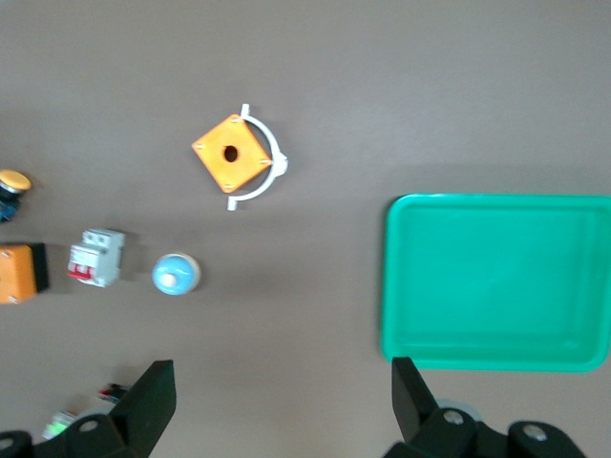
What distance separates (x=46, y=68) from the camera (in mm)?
530

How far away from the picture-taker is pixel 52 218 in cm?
56.4

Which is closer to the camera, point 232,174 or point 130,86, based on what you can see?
point 232,174

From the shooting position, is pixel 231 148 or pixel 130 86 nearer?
pixel 231 148

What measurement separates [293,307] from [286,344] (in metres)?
0.063

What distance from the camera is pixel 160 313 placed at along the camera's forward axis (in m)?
0.583

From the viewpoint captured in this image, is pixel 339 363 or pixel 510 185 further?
pixel 339 363

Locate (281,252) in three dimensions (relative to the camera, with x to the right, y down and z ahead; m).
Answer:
(-0.040, 0.033, 0.560)

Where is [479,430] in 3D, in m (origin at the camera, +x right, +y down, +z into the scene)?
(0.047, 0.055, 0.101)

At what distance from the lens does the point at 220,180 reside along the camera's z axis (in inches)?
19.10

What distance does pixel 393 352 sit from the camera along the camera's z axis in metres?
0.556

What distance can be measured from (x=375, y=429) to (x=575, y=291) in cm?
37.7

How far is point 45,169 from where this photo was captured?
0.553m

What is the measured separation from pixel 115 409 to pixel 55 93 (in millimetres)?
579

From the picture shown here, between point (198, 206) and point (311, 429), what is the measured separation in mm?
406

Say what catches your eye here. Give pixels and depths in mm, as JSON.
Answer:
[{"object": "breaker", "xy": [94, 259], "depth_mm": 504}]

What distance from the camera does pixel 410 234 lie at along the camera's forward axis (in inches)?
21.50

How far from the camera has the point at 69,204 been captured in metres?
0.560
